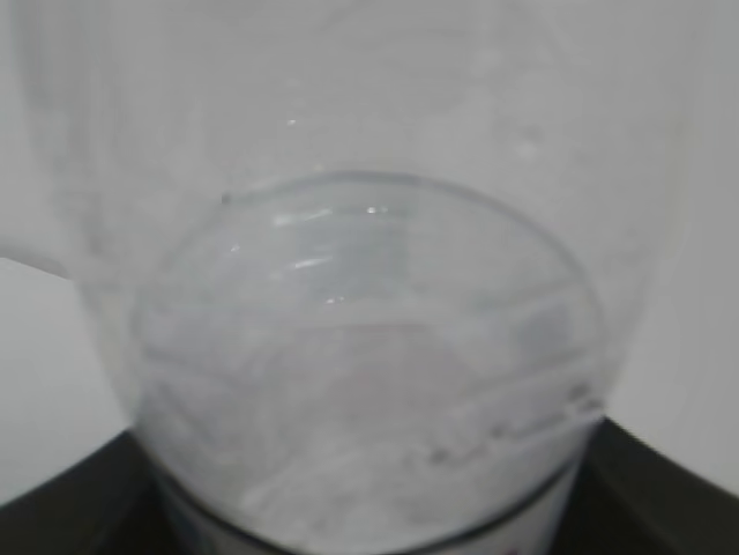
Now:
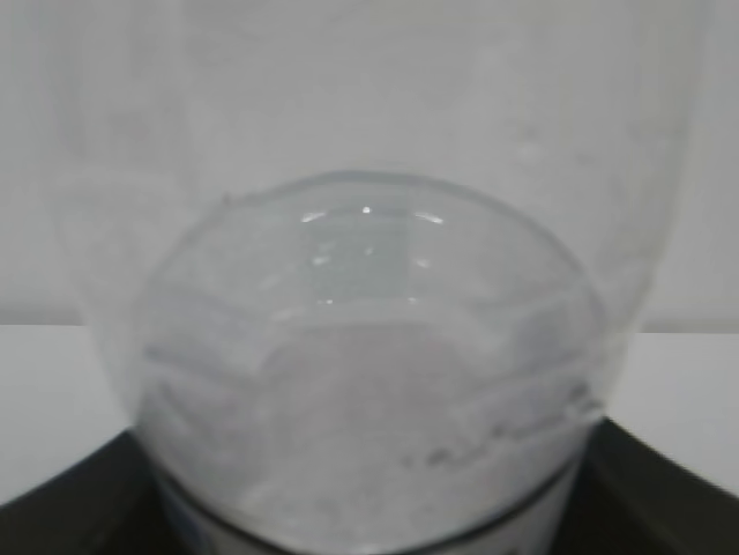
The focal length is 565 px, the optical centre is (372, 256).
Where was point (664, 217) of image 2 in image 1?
[703, 401]
